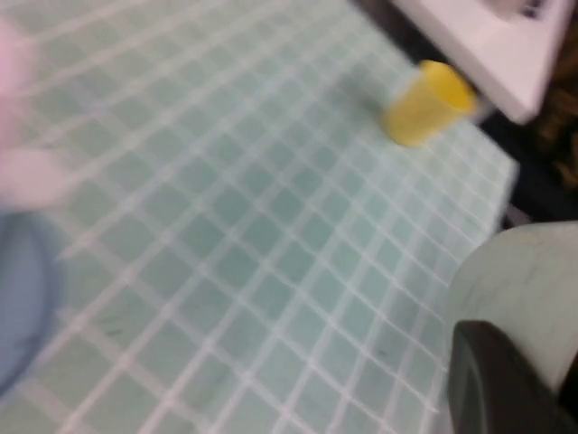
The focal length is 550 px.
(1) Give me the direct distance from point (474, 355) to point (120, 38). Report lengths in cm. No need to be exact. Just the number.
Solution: 49
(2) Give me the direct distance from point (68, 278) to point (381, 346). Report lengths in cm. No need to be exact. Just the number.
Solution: 27
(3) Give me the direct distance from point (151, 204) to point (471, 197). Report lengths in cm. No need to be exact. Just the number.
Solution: 44
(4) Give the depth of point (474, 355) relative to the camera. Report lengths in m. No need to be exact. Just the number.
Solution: 0.10
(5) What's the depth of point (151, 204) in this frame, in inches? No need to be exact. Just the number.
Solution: 17
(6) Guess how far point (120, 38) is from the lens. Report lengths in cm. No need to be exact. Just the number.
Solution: 51
